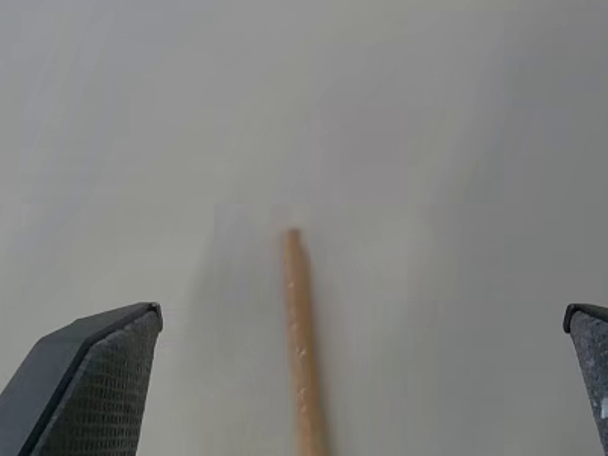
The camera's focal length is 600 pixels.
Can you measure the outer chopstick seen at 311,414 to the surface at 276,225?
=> 4.2 centimetres
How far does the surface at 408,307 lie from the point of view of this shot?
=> 13.2 centimetres
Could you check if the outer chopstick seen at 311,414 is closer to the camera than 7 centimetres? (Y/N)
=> N
